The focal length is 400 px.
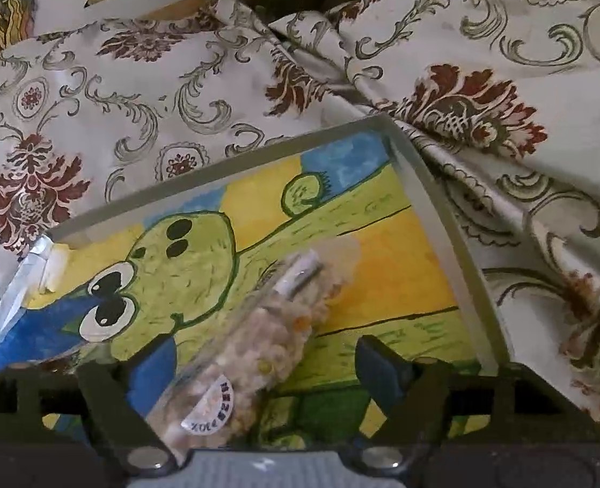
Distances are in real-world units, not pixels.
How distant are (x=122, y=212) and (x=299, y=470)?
1.104 ft

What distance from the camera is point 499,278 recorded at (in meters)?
0.19

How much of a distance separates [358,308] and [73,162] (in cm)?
38.5

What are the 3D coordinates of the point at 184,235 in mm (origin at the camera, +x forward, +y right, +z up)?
(307, -91, 7)

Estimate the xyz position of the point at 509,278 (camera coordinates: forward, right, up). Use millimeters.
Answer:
(184, 108, -17)

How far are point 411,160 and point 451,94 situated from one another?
0.239ft

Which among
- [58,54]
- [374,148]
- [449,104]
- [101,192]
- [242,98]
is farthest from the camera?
[58,54]

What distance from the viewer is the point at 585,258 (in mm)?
151

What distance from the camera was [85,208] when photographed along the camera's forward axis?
38.7 cm

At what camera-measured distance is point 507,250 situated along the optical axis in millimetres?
192

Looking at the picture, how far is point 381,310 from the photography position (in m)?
0.20

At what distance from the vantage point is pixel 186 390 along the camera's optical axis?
13.6 cm

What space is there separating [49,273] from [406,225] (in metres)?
0.31

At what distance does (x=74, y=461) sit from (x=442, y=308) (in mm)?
171

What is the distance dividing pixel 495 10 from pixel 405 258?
0.24 m

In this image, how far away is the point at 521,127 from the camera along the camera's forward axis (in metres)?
0.20

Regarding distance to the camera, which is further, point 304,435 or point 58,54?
point 58,54

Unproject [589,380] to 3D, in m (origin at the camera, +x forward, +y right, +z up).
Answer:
(0.135, 0.130, -0.059)

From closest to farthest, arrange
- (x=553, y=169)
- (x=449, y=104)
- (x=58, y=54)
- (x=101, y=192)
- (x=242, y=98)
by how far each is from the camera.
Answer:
(x=553, y=169), (x=449, y=104), (x=101, y=192), (x=242, y=98), (x=58, y=54)

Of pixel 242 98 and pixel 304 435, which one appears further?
pixel 242 98

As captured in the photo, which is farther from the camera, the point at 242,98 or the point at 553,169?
the point at 242,98

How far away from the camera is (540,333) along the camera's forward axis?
6.27 inches

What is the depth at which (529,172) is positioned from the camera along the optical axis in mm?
197
